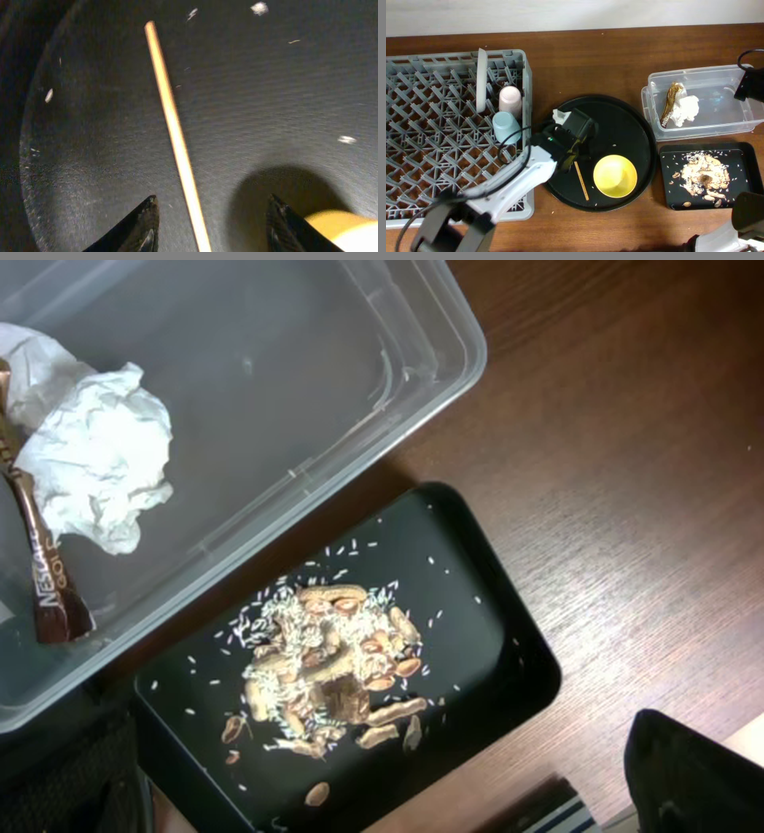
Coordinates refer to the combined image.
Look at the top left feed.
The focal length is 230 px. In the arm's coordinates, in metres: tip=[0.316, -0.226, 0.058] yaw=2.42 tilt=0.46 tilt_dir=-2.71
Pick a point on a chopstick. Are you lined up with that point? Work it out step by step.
Chopstick: at (173, 133)
Where the gripper would land: (194, 171)
Gap right in the picture ~ -0.015 m
Gap up in the picture ~ 0.027 m
Picture right, in the arm's axes = (cos(yaw), sin(yaw)) = (cos(2.42), sin(2.42)) = (-0.751, 0.661)
Picture up, in the arm's axes = (-sin(yaw), cos(yaw)) = (-0.661, -0.751)
Move = gap right * picture right + gap up * picture up = -0.015 * (-0.751, 0.661) + 0.027 * (-0.661, -0.751) = (-0.007, -0.030) m
Goal = tip + move = (0.316, -0.226) + (-0.007, -0.030) = (0.309, -0.256) m
Distance to move = sqrt((-0.007)**2 + (-0.030)**2) = 0.031 m
Lined up (within 0.02 m)? 0.031 >= 0.02, so no
